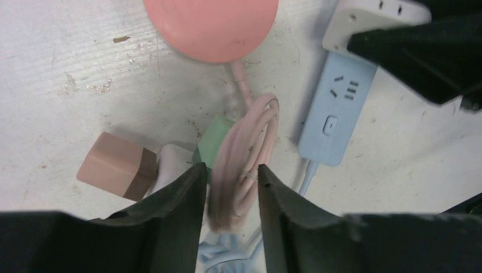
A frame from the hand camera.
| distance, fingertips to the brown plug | 87mm |
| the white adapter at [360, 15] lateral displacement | right: 88mm |
